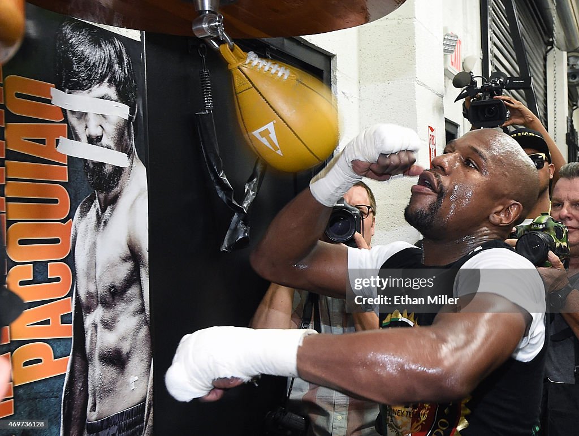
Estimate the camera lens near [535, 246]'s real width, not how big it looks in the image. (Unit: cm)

8.9 centimetres

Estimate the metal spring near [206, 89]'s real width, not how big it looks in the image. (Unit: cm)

2.2 centimetres

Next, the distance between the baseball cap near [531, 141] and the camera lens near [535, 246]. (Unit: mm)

639 millimetres

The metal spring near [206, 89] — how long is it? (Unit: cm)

9.6 centimetres

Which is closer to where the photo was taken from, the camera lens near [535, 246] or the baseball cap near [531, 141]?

The camera lens

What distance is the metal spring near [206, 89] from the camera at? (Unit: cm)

199.9 centimetres

